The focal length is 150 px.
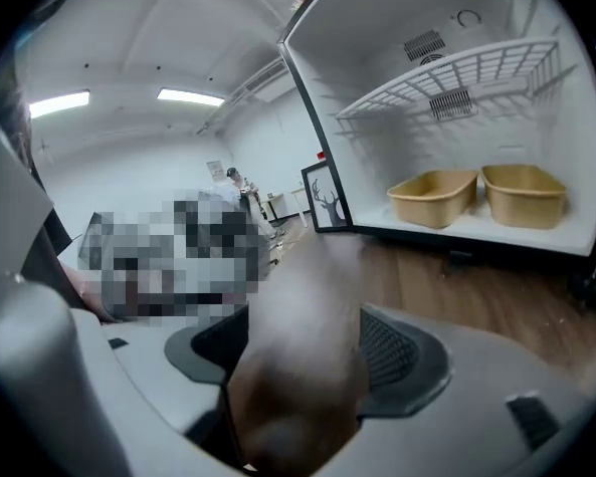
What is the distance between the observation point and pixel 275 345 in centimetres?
17.7

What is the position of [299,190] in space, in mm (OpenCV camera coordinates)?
(14, -905, 2760)

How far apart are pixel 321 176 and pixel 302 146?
330.9cm

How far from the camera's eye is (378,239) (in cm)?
30.4

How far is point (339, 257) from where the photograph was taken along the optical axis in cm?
31.0

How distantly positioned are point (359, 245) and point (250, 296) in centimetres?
25.5

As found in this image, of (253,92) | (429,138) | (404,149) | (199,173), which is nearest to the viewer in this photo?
(429,138)

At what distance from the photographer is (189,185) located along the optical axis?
2.880 meters

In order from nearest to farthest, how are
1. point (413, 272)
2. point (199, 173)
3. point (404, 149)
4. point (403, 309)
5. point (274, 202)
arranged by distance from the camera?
point (403, 309) → point (413, 272) → point (404, 149) → point (199, 173) → point (274, 202)

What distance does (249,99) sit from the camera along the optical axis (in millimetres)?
2920

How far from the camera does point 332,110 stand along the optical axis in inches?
9.08

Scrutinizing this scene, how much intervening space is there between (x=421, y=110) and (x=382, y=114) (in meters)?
0.096

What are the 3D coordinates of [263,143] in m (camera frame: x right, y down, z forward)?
(-0.875, -2.377, 3.365)

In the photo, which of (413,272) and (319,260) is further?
(319,260)

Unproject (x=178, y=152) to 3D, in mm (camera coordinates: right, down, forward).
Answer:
(-2717, -1901, 2627)

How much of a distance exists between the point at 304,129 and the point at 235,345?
376.3 cm

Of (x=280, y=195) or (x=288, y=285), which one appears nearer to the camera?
(x=288, y=285)

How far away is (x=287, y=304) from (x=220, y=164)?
14.458 ft

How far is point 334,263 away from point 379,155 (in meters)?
0.272

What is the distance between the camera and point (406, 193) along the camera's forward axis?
0.778 ft

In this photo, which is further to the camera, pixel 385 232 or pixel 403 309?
pixel 385 232

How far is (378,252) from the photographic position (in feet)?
0.876

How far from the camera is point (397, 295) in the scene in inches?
6.73
